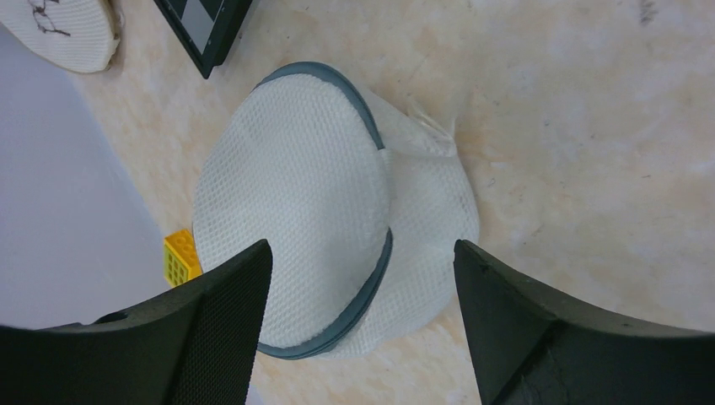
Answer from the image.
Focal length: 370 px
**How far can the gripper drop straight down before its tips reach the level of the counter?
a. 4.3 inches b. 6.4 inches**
a.

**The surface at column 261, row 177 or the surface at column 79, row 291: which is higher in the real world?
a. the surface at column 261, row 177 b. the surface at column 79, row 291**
b.

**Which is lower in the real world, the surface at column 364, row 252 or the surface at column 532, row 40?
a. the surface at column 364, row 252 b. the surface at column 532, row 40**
b.

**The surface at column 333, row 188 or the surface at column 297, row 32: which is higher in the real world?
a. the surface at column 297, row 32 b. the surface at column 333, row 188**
b.

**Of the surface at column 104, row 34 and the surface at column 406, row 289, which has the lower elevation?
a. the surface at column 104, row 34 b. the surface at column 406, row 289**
a.

